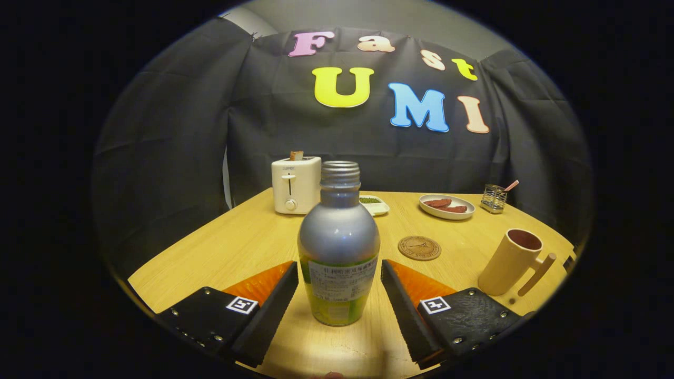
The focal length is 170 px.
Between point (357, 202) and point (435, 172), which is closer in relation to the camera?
point (357, 202)

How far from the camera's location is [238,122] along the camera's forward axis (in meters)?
0.69

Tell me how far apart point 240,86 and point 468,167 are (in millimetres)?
1404

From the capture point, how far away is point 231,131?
69.7cm

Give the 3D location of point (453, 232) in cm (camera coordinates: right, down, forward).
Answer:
(28.2, 10.6, 36.9)

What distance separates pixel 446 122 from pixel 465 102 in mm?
267

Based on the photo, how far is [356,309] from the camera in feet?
0.44

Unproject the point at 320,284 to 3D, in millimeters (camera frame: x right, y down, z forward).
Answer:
(-17, 79, 118)

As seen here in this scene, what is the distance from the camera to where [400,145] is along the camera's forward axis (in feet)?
2.56

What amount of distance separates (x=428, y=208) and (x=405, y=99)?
0.66 metres

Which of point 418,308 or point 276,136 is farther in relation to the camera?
point 276,136

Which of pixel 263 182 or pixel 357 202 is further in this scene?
pixel 263 182

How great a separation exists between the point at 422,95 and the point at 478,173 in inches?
24.44

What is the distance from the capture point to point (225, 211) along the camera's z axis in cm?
73.6

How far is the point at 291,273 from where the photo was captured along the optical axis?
126mm

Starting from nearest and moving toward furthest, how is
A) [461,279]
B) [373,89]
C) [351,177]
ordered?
[351,177], [461,279], [373,89]

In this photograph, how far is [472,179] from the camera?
821 mm

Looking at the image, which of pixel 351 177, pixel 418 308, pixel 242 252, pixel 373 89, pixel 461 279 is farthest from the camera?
pixel 373 89

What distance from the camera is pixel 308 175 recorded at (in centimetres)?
43.5

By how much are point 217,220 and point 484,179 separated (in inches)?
53.10

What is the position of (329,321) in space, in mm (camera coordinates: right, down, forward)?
(-15, 158, 140)

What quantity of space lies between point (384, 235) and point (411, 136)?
63.9 cm

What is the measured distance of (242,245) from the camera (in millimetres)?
312
